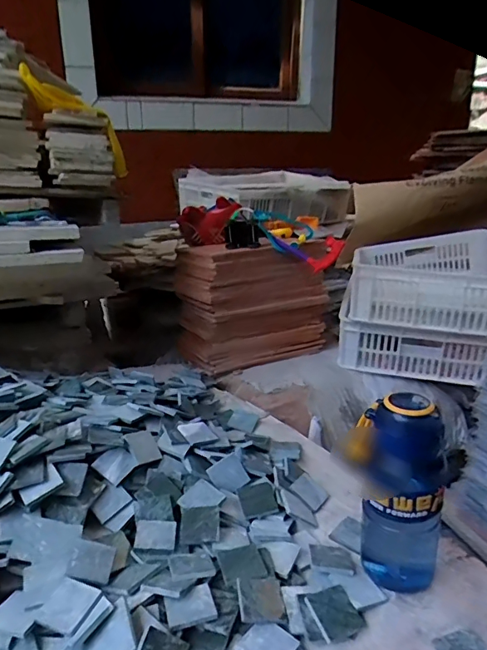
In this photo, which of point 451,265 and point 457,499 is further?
point 451,265

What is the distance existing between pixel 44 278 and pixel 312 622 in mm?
826

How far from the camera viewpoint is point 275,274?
1277 millimetres

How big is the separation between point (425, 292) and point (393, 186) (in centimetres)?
124.6

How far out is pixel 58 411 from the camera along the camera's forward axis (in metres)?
0.751

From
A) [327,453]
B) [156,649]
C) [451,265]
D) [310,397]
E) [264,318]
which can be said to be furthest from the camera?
[451,265]

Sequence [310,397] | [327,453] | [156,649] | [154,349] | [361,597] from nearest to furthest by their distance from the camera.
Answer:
1. [156,649]
2. [361,597]
3. [327,453]
4. [310,397]
5. [154,349]

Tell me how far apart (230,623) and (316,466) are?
33.9 cm

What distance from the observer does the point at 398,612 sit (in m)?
0.522

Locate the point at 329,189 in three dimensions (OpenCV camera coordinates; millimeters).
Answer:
(410, -648, 2238)

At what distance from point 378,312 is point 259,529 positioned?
887 mm

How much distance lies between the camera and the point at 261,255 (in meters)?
1.218

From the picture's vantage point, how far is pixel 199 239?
54.35 inches

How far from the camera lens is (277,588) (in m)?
0.527

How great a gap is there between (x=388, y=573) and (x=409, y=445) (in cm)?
17.6

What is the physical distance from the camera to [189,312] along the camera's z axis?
1326mm

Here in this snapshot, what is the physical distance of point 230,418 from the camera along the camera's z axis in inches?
35.97

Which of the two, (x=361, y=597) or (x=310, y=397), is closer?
(x=361, y=597)

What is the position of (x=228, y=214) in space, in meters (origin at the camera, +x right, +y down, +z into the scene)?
(-0.042, -0.316, 1.349)

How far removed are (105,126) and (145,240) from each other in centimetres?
84.6

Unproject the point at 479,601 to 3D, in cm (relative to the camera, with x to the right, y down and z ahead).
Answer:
(26.9, 31.5, 53.5)

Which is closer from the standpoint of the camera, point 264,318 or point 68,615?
point 68,615

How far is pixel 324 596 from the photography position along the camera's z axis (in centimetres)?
51.4
